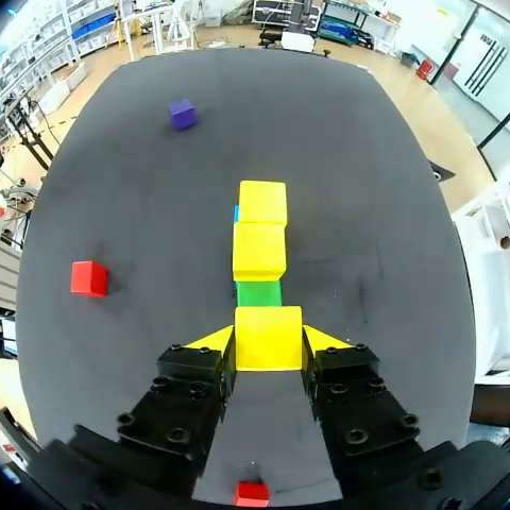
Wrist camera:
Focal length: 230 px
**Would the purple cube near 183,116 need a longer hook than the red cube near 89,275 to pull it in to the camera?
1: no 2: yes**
2

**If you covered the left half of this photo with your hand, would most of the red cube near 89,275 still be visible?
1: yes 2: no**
2

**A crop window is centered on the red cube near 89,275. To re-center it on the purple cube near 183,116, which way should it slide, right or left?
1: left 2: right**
2

